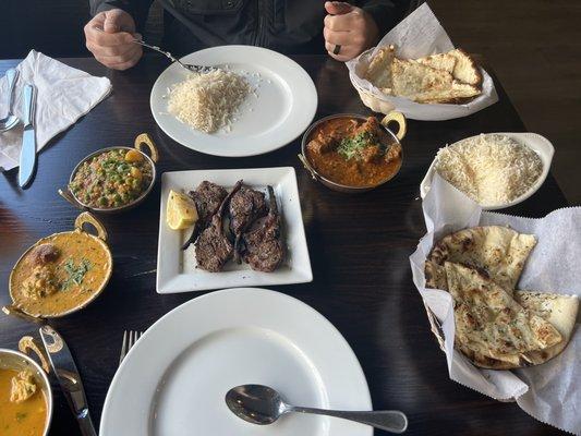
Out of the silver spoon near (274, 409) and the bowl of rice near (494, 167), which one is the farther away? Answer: The bowl of rice
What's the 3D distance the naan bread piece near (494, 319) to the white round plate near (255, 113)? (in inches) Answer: 19.4 inches
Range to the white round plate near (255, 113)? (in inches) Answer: 42.0 inches
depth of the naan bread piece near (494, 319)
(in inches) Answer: 31.8 inches
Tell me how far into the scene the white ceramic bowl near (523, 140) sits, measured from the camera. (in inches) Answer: 38.7 inches
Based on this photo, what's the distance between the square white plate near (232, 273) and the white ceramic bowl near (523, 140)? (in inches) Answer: 18.7 inches
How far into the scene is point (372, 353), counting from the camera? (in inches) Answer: 31.9 inches
